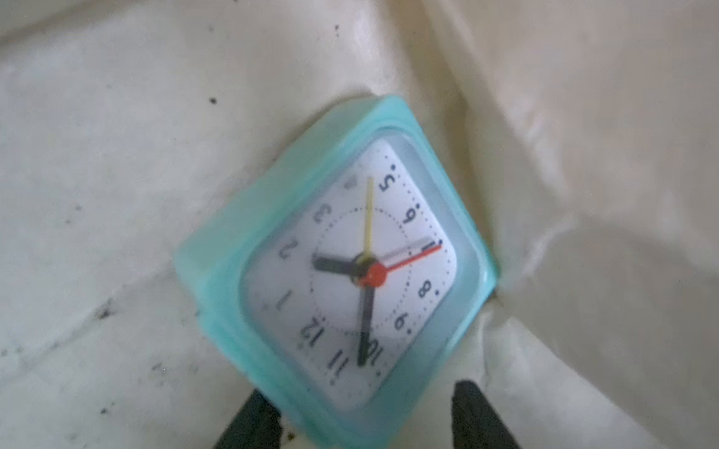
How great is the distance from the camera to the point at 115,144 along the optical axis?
0.093m

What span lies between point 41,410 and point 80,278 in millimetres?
28

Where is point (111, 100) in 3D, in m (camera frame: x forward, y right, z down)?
(0.090, -0.054, -0.026)

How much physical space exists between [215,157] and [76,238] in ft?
0.109

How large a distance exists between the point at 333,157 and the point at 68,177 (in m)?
0.057

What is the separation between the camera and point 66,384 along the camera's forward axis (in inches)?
3.93

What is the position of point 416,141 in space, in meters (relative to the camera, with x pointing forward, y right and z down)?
(0.100, 0.014, -0.019)

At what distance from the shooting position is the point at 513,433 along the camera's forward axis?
14.5 cm

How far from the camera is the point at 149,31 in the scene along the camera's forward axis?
0.090m

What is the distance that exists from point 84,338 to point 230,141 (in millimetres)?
53

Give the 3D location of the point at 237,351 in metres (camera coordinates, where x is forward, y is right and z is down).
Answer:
(0.085, -0.024, 0.022)

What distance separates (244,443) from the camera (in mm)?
79

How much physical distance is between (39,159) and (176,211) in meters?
0.028

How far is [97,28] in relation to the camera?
0.086m

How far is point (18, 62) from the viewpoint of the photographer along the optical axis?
0.267 ft

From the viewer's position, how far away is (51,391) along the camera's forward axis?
0.099 meters

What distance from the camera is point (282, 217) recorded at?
87mm
